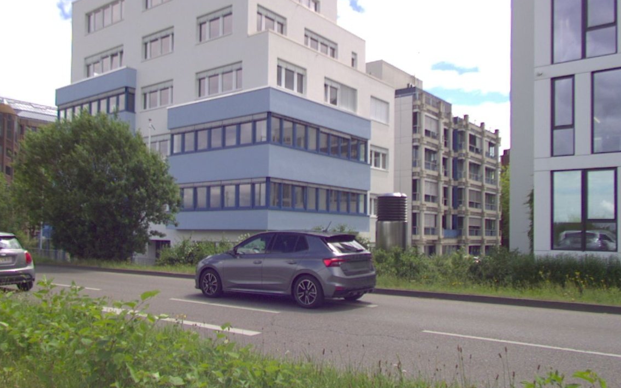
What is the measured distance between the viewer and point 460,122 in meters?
70.4

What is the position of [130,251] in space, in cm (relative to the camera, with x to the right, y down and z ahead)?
(-716, 223, 2103)

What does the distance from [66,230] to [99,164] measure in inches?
131

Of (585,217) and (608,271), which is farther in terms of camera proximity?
(585,217)

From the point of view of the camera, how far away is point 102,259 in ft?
68.7

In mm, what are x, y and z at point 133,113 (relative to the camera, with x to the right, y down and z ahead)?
(-13167, -5824, 39739)

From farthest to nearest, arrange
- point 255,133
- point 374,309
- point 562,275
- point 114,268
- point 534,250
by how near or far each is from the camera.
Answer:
point 255,133 > point 534,250 > point 562,275 > point 114,268 > point 374,309

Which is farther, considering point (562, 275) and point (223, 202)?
point (223, 202)

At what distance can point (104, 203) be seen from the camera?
1916 cm

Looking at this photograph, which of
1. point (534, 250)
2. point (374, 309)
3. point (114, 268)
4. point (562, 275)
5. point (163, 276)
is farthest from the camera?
point (534, 250)

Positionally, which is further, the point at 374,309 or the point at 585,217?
the point at 585,217

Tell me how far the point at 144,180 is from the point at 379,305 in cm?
1412

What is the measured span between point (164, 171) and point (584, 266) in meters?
15.9

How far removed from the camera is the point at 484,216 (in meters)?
74.7

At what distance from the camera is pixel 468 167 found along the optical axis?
7057 centimetres

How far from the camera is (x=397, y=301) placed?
1092cm

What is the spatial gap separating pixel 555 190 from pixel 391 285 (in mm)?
14730

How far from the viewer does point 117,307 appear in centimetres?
1004

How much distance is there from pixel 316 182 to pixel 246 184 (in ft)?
16.3

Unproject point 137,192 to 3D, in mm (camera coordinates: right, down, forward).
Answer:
(-7326, -78, 22581)

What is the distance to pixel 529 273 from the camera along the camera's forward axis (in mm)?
21004

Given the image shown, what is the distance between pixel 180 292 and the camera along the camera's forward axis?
12.7 metres

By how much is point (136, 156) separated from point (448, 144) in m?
53.5
